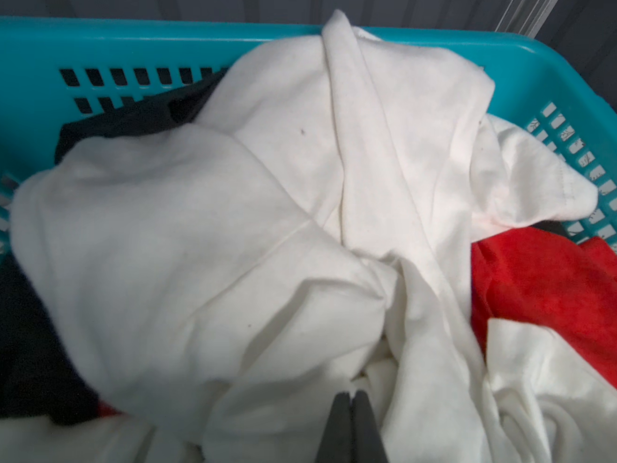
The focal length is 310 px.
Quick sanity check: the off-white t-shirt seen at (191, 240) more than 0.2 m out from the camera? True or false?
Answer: false
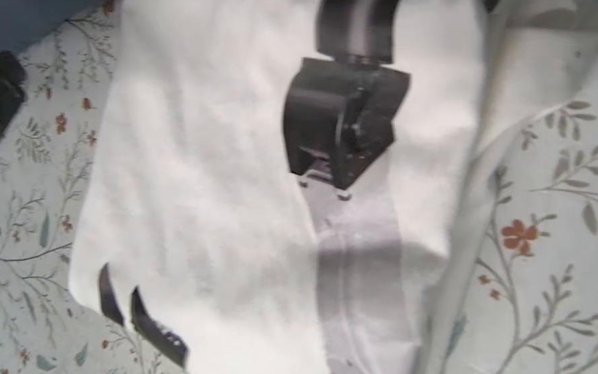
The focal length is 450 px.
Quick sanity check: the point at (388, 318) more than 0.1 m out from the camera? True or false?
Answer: true
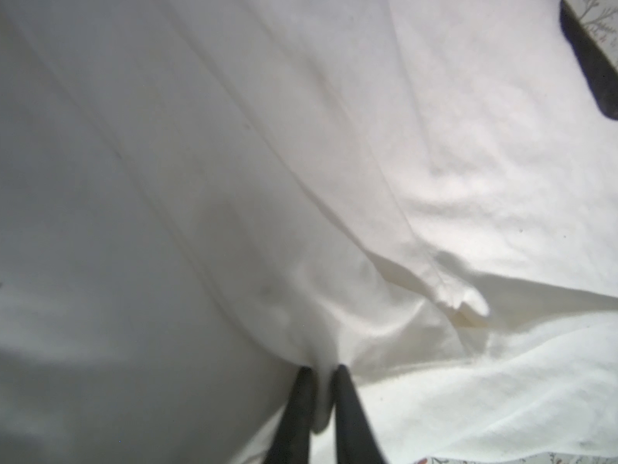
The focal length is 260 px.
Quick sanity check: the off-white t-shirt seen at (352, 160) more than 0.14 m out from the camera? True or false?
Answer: false
